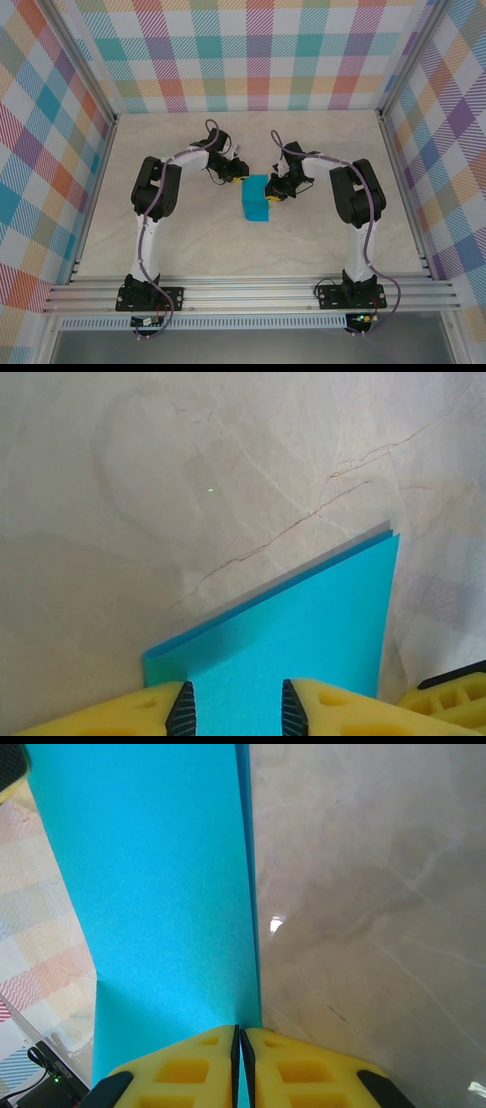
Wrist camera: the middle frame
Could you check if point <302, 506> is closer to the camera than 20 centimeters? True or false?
True.
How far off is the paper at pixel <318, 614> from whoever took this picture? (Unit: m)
The paper at pixel <318, 614> sits about 0.123 meters away.
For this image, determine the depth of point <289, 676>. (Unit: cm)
12.2 centimeters from the camera.
